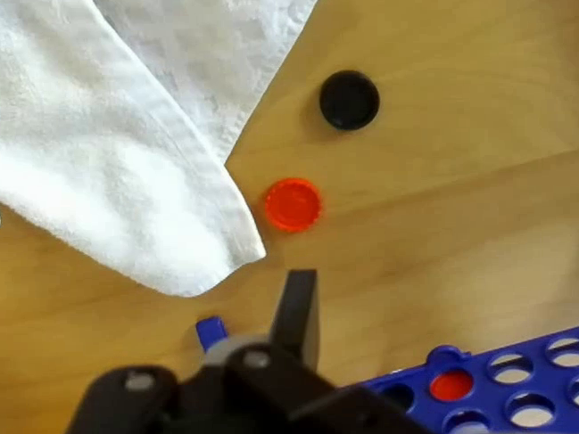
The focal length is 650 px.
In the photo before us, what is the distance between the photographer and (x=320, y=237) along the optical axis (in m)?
0.389

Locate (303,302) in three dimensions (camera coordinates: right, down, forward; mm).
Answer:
(3, 18, 139)

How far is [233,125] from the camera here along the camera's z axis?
13.61 inches

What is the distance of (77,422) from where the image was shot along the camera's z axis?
10.4 centimetres

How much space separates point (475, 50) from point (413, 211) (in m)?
0.100

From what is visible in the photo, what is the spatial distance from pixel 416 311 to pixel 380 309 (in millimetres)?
24

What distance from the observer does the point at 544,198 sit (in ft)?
1.246

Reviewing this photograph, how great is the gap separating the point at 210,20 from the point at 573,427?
0.845 ft

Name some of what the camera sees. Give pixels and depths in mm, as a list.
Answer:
- black disc (349,99): 340 mm
- orange disc (292,203): 371 mm
- white cloth (68,65): 315 mm

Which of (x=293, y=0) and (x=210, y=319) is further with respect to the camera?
(x=210, y=319)

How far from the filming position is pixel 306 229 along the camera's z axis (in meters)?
0.385

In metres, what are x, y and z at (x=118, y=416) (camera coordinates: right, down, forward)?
(-0.025, 0.030, 0.103)

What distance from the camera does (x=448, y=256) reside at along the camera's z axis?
1.309ft

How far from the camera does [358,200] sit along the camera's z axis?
1.235 ft

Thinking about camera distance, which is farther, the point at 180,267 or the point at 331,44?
the point at 180,267

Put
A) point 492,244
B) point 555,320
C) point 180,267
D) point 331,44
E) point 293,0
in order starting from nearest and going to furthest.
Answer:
point 293,0, point 331,44, point 180,267, point 492,244, point 555,320

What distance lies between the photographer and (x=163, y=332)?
419 mm

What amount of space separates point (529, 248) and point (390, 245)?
0.090 metres
